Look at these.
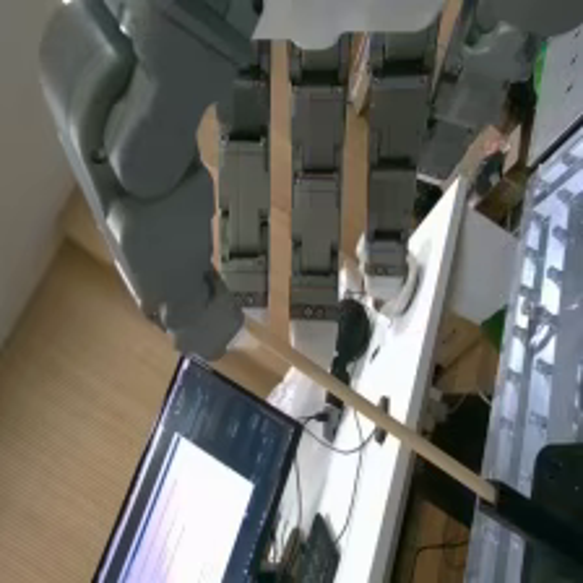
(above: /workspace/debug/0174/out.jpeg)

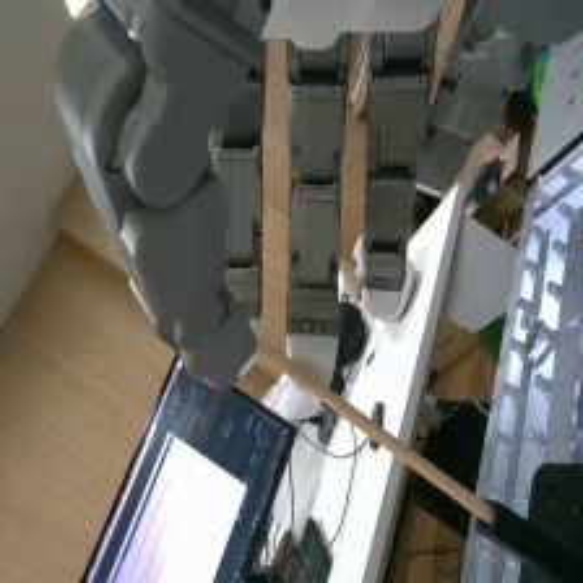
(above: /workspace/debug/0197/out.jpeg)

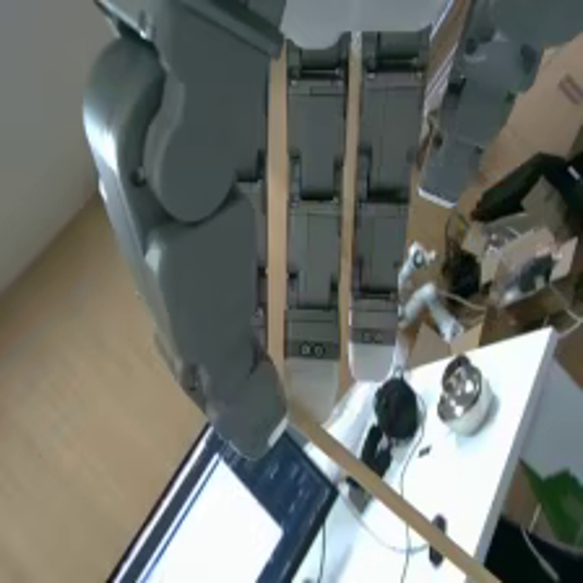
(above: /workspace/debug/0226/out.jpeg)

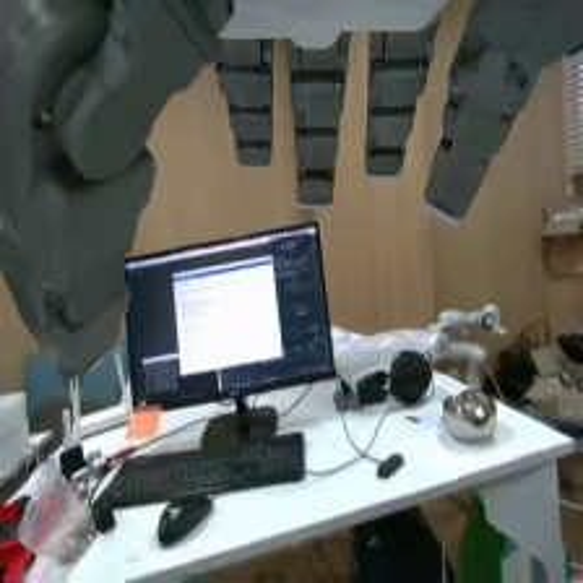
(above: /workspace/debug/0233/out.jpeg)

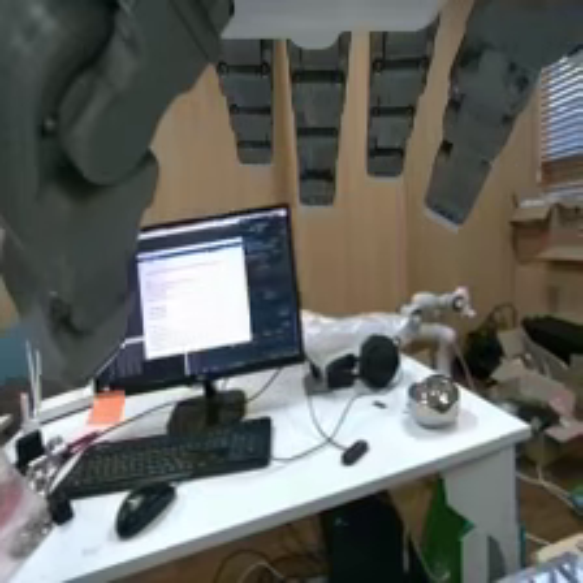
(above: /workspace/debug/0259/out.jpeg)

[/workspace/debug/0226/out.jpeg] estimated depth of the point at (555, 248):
1.82 meters
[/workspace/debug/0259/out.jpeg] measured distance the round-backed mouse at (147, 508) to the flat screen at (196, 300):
0.42 meters
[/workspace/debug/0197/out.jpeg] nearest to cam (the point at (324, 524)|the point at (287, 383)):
the point at (324, 524)
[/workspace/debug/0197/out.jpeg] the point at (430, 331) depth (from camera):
0.56 meters
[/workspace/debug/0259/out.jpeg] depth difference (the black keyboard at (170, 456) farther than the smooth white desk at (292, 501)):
0.15 meters
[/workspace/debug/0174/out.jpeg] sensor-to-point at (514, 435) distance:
0.22 meters
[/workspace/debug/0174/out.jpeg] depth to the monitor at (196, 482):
0.81 meters
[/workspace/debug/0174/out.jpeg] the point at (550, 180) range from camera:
0.28 meters
